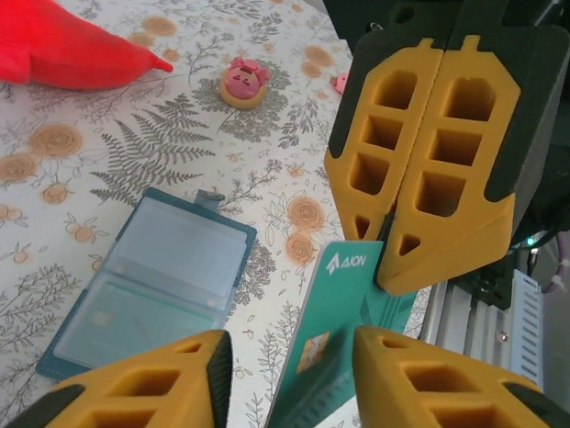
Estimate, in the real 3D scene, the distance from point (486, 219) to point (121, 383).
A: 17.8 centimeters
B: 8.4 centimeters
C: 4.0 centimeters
B: 8.4 centimeters
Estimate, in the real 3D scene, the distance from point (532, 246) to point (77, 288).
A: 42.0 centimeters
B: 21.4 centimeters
A: 42.0 centimeters
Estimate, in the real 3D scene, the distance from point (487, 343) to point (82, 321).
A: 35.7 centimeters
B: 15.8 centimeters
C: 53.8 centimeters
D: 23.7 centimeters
A: 35.7 centimeters
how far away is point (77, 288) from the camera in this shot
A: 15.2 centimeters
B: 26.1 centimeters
B: 26.1 centimeters
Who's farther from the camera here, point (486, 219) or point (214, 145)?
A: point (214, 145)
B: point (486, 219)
A: point (214, 145)
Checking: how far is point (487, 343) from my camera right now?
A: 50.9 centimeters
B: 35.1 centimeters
B: 35.1 centimeters
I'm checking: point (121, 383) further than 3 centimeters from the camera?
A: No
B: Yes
B: Yes
